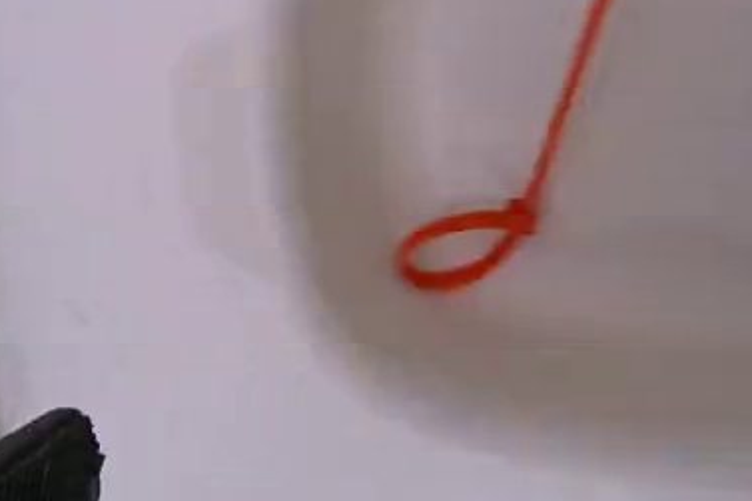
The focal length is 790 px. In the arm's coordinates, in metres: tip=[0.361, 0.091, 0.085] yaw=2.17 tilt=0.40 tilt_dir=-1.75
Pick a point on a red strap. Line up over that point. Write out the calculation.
Red strap: pixel (513, 222)
Spot straight below the gripper: (609, 216)
Offset right in the image ≈ -0.025 m
Offset up in the image ≈ -0.003 m
Image right, in the arm's axes = (cos(yaw), sin(yaw)) = (cos(2.17), sin(2.17)) = (-0.564, 0.826)
Image up, in the arm's axes = (-sin(yaw), cos(yaw)) = (-0.826, -0.564)
Move = offset right · image right + offset up · image up = -0.025 · (-0.564, 0.826) + (-0.003) · (-0.826, -0.564) = (0.017, -0.019) m
Goal = tip + move = (0.361, 0.091) + (0.017, -0.019) = (0.378, 0.072) m
Distance to move = √(0.017² + (-0.019)²) = 0.025 m
Already lined up (within 0.02 m)? 0.025 ≥ 0.02, so no
